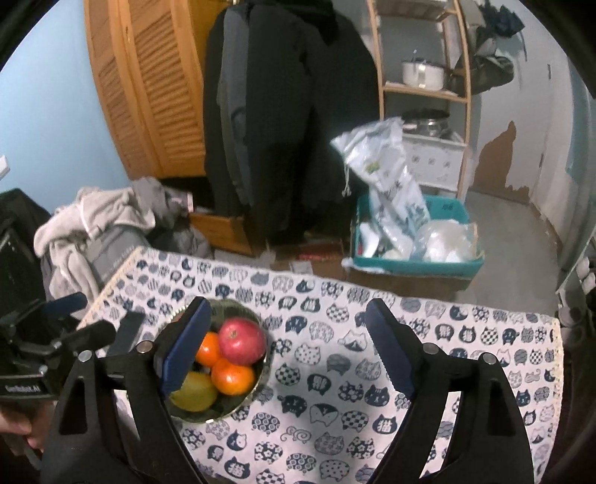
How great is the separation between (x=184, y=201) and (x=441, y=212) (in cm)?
105.1

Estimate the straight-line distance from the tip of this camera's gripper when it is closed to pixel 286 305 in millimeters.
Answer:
301

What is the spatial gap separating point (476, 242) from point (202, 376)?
611 millimetres

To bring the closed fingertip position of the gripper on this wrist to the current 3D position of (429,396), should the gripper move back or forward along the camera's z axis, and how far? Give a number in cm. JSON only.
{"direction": "back", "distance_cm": 8.1}

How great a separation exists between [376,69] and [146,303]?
3.409 ft

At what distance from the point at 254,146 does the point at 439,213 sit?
1.920ft

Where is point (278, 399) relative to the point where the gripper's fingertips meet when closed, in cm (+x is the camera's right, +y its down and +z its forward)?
(-1.5, 19.6, 15.1)

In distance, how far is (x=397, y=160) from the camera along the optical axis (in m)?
0.540

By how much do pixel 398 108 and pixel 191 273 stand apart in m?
0.953

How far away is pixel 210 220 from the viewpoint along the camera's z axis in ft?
3.240

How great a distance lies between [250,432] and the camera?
0.238 metres

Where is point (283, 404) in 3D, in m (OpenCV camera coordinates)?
(-0.006, 0.238, 0.274)

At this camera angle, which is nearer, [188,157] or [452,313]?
[452,313]

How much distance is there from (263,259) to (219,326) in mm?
615

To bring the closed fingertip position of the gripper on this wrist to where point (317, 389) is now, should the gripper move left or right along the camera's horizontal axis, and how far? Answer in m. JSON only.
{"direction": "right", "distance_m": 0.043}

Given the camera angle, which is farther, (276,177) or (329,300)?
(276,177)

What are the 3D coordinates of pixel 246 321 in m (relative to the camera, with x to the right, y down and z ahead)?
(-0.058, 0.112, 0.303)

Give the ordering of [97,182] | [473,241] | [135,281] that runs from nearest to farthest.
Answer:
[473,241] → [135,281] → [97,182]

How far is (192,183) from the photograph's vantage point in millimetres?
1038

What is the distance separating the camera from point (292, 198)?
65.7 centimetres

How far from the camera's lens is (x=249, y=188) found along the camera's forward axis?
634mm

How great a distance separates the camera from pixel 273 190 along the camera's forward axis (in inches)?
23.43

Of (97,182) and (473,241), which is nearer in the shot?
(473,241)

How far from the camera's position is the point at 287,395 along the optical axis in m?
0.284

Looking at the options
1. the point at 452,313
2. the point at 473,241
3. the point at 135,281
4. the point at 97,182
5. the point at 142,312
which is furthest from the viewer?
the point at 97,182

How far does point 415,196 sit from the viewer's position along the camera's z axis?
57.5cm

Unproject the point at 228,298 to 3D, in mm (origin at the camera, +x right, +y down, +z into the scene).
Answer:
(-114, 111, 423)
